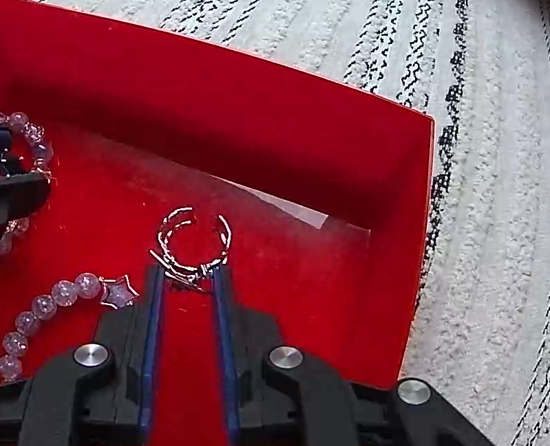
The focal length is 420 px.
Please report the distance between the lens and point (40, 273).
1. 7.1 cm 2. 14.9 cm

2

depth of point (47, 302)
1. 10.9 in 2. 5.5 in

2

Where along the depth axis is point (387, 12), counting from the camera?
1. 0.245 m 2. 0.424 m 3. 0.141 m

1

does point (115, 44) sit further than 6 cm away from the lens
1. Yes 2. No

1

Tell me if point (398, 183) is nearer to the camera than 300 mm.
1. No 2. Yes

2

